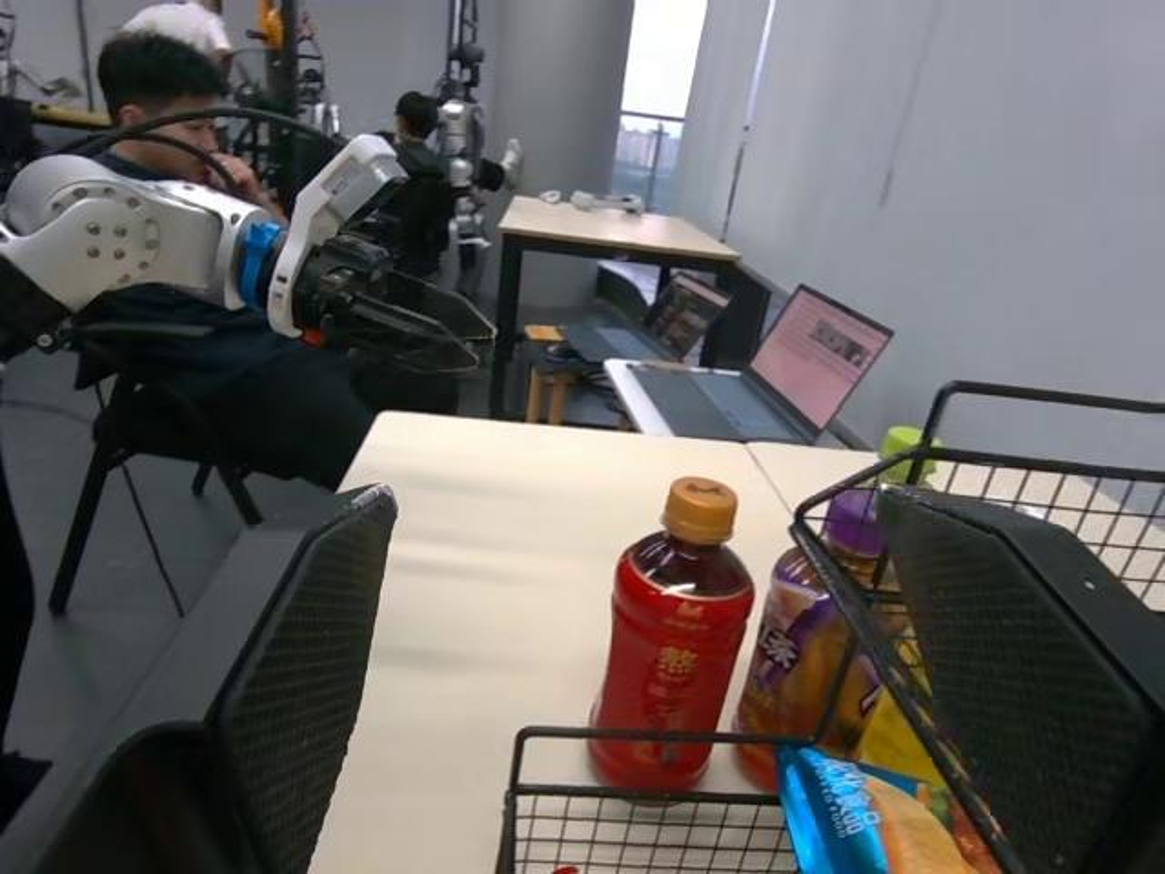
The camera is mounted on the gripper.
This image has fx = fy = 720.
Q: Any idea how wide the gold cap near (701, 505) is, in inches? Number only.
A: 1.1
